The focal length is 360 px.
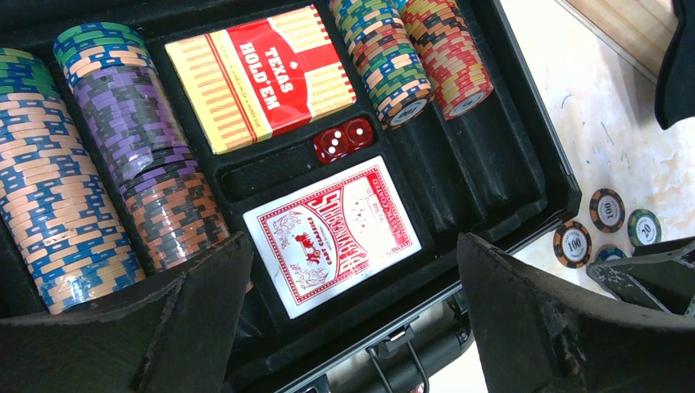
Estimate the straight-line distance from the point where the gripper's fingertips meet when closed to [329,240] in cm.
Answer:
5.9

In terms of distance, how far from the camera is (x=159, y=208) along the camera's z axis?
0.164 metres

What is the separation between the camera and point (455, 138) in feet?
0.863

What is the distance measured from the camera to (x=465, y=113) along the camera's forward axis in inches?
10.38

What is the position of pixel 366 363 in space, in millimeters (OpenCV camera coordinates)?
(8, 105, 223)

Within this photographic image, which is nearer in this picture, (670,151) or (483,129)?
(483,129)

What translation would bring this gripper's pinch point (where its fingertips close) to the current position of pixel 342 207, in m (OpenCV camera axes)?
(-0.007, -0.013, 0.062)

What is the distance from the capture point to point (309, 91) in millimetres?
210

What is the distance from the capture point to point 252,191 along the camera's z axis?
20.8 centimetres

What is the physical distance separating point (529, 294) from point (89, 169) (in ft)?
0.626

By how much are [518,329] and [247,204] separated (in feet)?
0.489

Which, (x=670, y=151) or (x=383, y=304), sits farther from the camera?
(x=670, y=151)

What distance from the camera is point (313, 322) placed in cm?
19.6

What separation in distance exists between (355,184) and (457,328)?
0.390ft

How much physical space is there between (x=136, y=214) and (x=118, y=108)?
0.050m

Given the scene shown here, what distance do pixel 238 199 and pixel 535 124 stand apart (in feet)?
0.658

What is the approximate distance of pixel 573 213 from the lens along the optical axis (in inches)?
9.33

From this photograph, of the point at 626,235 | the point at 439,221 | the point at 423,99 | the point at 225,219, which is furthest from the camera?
the point at 626,235

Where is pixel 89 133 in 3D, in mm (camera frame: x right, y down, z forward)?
(-130, -31, 173)

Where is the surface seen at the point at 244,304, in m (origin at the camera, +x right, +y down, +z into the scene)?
(-0.059, 0.059, 0.193)

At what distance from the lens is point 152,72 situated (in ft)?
0.586

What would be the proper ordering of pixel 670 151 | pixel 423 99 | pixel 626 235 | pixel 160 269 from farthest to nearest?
pixel 670 151 → pixel 626 235 → pixel 423 99 → pixel 160 269

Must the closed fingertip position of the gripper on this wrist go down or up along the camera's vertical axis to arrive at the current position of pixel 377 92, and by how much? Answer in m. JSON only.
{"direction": "up", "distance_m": 0.083}

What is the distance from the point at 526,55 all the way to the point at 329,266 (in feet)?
0.823

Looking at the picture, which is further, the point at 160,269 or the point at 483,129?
the point at 483,129

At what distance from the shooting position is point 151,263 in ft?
0.565

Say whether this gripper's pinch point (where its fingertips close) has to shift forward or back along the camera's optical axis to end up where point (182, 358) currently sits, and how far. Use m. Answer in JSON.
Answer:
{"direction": "back", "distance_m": 0.059}
